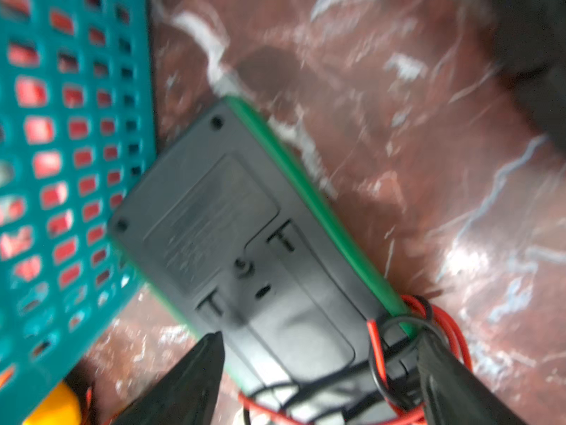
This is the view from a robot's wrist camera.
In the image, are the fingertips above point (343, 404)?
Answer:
yes
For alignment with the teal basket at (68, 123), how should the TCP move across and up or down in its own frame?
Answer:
9.2 cm left, 7.5 cm up
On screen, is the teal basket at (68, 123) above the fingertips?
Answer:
yes
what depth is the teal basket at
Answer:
8.7 cm
